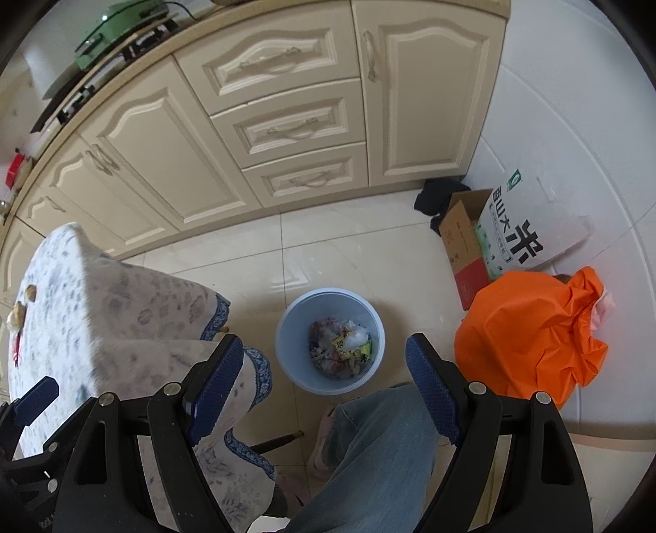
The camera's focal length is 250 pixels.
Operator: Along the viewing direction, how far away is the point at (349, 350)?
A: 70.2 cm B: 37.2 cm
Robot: A
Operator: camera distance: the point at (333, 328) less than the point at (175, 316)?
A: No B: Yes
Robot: A
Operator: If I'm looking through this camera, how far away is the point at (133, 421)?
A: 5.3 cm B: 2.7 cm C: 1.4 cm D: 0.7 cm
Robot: A
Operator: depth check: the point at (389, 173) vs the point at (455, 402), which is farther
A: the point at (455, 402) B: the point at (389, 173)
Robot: B
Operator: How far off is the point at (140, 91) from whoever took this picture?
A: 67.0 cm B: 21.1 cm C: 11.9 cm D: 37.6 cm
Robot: D
